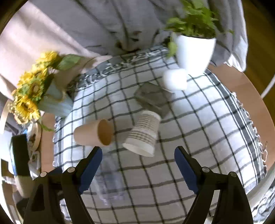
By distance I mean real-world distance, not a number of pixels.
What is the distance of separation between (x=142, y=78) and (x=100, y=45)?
0.695ft

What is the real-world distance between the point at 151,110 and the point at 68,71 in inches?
13.98

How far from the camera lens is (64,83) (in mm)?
370

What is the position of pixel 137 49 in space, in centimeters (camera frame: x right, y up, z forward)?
(0.1, 23.7, 36.0)

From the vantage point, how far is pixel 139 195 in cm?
19.8

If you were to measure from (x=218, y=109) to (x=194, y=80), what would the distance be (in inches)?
4.52

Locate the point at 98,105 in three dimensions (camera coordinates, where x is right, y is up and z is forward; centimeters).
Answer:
(-12.9, 2.2, 33.6)

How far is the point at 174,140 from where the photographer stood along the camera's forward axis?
0.779 feet

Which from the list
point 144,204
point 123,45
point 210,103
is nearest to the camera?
point 144,204

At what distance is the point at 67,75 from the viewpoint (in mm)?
354

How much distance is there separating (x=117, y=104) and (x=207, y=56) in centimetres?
30.9

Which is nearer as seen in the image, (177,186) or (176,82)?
(177,186)

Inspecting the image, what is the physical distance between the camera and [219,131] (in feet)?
0.671

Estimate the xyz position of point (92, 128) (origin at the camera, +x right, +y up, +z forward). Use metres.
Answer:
(-0.104, -0.038, 0.237)

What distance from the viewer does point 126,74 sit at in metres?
0.362

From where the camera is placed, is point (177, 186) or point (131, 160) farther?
point (131, 160)

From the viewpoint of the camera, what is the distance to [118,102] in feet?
1.049

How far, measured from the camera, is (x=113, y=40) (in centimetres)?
32.6

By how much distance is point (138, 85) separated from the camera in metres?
0.338

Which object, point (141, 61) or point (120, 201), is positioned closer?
point (120, 201)

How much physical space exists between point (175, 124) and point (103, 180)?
240 mm

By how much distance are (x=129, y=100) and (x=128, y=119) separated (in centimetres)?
6.1

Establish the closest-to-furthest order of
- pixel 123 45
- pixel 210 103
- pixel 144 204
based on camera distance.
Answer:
pixel 144 204 < pixel 210 103 < pixel 123 45
